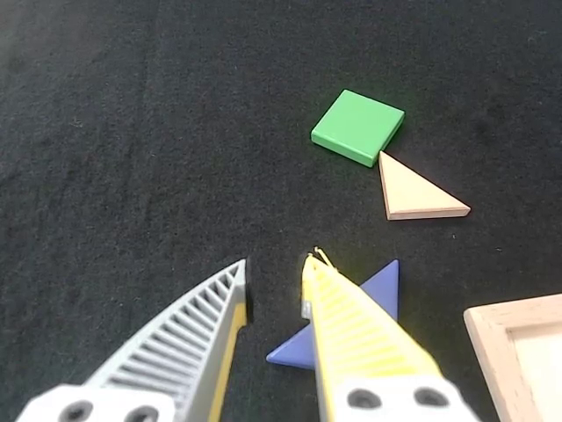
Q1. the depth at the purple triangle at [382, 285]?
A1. ~6.2 in

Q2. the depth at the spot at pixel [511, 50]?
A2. ~8.9 in

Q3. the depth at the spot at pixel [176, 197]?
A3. ~7.9 in

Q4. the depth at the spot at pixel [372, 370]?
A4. ~3.4 in

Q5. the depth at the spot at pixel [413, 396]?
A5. ~3.0 in

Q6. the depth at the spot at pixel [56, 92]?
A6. ~9.8 in

